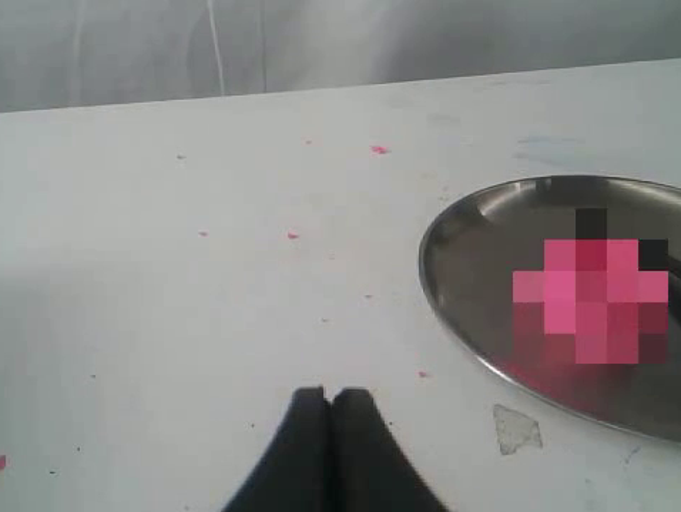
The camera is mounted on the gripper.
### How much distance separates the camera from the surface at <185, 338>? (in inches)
It's roughly 15.6 in from the lens.

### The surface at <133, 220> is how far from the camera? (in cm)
Approximately 50.2 cm.

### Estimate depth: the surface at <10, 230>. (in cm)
Roughly 49.0 cm from the viewpoint.

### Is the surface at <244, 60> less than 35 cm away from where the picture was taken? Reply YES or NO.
NO

